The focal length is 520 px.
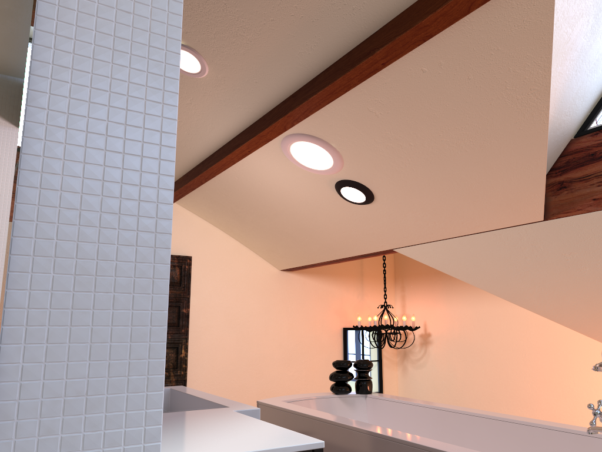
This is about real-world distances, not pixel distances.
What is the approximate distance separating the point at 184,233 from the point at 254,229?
0.60 m

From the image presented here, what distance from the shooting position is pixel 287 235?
155 inches

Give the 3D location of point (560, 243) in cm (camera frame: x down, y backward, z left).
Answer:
(-2, -248, -123)

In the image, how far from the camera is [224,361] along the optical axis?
14.0 feet

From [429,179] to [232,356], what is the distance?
8.03 feet

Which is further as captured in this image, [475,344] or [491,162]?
[475,344]

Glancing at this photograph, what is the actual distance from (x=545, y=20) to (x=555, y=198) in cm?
103

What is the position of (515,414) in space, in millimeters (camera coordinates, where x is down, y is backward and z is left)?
(1295, -4041, -1667)

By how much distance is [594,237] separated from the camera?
234 cm

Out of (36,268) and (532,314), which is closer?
(36,268)

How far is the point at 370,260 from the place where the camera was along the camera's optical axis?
521 centimetres

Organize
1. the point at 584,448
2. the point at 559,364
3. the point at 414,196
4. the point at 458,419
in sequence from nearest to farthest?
the point at 584,448
the point at 458,419
the point at 414,196
the point at 559,364

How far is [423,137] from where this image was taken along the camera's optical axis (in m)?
2.34

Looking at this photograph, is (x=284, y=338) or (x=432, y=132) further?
(x=284, y=338)

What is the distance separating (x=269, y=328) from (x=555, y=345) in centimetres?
225

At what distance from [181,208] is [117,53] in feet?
12.2

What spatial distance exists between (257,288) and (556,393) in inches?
96.5

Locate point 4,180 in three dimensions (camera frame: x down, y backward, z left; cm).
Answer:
(-7, -52, 29)

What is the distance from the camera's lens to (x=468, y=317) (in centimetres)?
449

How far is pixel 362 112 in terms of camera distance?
235 centimetres

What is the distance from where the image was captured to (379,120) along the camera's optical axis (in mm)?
2359

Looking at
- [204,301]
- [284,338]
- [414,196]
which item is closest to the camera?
[414,196]

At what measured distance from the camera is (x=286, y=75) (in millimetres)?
2324
